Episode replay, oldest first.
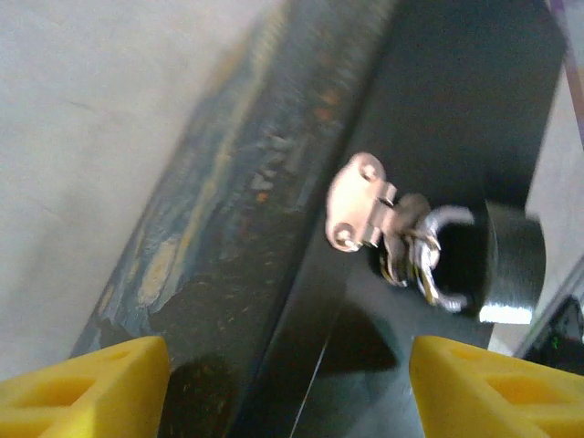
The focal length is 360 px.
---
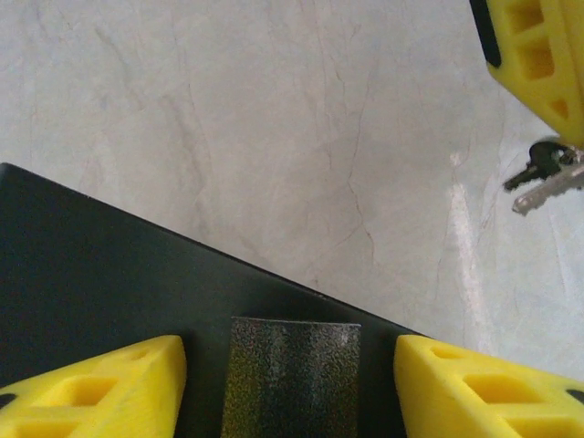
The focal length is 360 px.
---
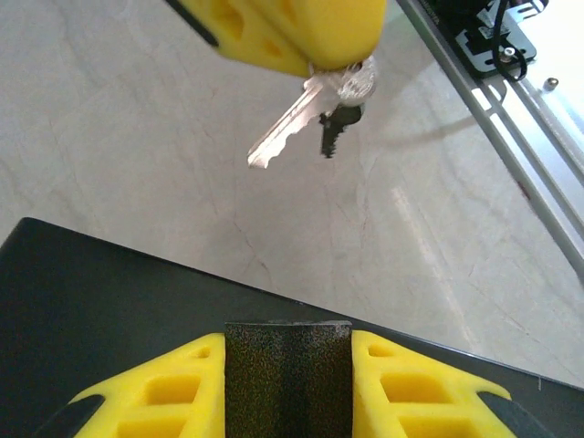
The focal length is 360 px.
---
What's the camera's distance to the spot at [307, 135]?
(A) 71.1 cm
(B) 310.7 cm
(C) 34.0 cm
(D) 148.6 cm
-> C
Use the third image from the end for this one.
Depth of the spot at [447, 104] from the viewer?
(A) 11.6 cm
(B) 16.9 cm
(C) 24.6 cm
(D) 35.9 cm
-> A
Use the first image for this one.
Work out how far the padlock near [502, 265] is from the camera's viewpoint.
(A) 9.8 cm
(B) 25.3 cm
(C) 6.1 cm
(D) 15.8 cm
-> A
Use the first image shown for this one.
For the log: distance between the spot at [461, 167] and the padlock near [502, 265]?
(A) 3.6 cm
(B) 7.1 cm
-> A
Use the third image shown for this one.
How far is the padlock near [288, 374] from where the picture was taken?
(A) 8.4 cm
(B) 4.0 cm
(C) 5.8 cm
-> A
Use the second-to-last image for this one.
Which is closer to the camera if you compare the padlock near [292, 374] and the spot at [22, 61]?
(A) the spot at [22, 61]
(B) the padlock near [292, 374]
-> B
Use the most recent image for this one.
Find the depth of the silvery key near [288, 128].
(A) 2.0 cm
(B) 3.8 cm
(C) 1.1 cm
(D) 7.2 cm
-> D
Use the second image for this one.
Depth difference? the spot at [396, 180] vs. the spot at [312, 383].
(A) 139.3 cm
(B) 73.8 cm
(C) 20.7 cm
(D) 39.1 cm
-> C
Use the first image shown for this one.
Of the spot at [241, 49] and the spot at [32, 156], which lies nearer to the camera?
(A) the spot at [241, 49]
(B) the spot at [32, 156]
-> B
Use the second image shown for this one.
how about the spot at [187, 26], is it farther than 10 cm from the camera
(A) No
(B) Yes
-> B
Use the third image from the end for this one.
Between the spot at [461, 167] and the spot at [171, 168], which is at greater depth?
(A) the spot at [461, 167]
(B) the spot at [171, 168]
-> B
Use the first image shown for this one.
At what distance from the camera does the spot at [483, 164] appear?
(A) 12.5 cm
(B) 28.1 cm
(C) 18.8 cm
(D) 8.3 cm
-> A
